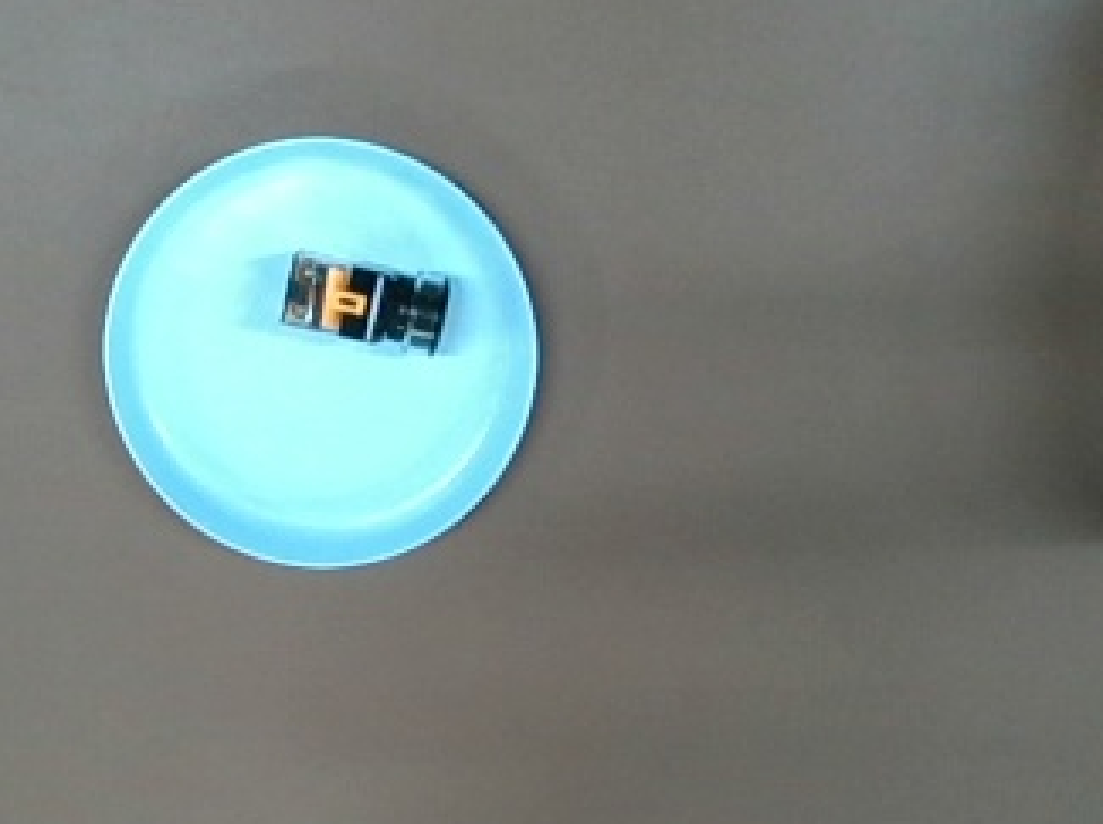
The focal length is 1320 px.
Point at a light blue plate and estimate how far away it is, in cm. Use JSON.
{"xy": [313, 452], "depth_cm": 58.5}
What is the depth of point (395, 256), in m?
0.564
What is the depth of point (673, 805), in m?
0.625
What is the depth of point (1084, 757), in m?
0.616
